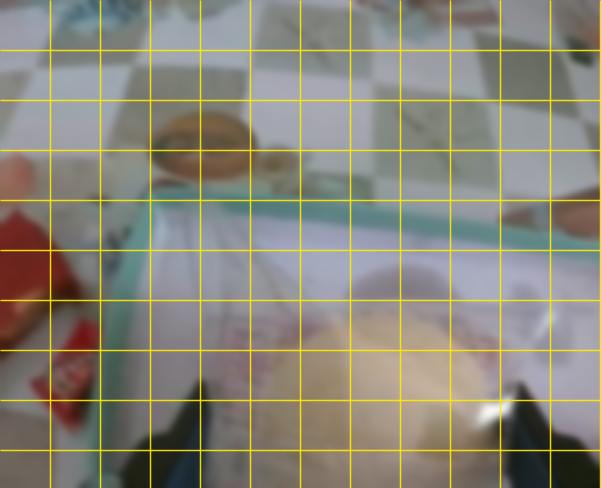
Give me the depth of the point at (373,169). 230mm, roughly.
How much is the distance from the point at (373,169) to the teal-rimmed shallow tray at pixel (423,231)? roughly 46mm
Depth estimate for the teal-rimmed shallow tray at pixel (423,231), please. The camera is 199mm from the teal-rimmed shallow tray at pixel (423,231).
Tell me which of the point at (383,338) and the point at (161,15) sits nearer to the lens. Looks like the point at (383,338).
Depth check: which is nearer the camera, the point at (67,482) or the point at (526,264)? Going with the point at (67,482).
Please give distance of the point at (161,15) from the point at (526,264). Approximately 247mm.
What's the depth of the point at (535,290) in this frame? Approximately 209mm.
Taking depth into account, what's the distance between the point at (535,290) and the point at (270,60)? Just about 181mm.
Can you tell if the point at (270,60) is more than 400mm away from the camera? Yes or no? no
